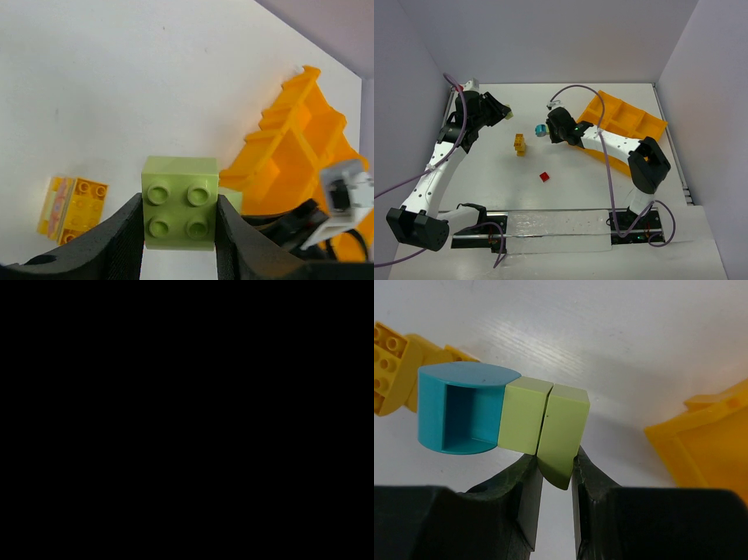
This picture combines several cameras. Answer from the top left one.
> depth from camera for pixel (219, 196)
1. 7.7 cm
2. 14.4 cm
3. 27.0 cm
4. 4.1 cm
2. 14.4 cm
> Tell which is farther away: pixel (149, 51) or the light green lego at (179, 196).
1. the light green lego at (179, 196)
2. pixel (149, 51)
2. pixel (149, 51)
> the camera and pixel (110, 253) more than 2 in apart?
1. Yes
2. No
1. Yes
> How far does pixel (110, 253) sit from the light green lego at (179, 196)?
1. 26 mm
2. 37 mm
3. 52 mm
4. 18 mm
3. 52 mm
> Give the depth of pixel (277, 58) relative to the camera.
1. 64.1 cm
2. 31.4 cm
1. 64.1 cm
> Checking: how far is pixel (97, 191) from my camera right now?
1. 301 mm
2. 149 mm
1. 301 mm
